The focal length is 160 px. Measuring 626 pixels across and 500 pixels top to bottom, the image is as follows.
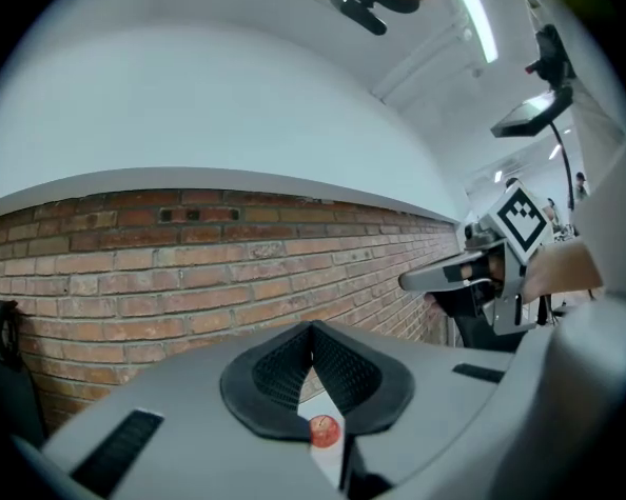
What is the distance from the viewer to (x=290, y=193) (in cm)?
49.0

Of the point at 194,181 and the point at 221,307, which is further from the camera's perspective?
the point at 221,307

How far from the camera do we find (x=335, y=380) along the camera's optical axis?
7.7 centimetres

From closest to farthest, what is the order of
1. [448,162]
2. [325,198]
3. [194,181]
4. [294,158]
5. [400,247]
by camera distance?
[194,181] < [294,158] < [325,198] < [400,247] < [448,162]

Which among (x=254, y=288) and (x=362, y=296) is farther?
(x=362, y=296)

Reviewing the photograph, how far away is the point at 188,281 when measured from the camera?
337 mm

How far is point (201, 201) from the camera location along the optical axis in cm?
38.8

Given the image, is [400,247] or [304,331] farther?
[400,247]

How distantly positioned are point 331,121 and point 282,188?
409 millimetres

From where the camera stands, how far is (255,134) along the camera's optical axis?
359 mm

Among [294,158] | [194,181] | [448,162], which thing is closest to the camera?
[194,181]

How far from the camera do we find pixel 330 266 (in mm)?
577

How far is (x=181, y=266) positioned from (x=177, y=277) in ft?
0.09

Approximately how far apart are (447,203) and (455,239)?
948 millimetres

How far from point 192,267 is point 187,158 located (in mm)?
262

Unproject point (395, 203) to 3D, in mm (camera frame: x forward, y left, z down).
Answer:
(754, -428, -240)

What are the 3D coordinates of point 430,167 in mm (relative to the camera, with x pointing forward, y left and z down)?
(1478, -1362, -952)

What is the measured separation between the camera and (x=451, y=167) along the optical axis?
210.3cm

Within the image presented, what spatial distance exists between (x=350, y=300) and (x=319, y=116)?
0.74 m

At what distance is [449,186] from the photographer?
83.95 inches

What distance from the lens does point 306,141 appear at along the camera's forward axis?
0.45 meters

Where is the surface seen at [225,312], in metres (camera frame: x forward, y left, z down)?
(0.369, 0.229, 0.163)

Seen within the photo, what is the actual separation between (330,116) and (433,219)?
1.53 metres
